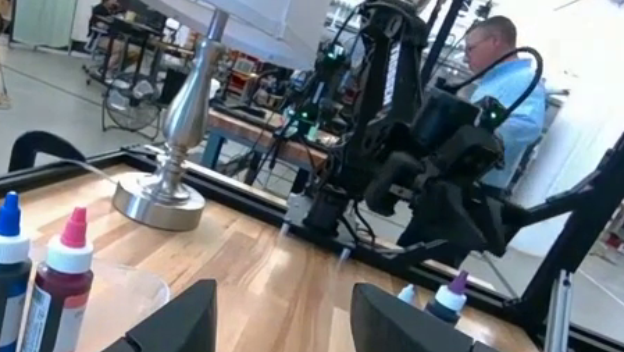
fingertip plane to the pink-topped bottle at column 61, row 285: 149 millimeters.
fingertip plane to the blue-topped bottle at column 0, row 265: 139 millimeters.
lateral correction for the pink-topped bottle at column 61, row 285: Left.
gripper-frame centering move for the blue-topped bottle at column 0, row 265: Left 156 millimeters, down 54 millimeters.
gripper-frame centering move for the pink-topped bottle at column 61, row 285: Left 127 millimeters, down 72 millimeters.
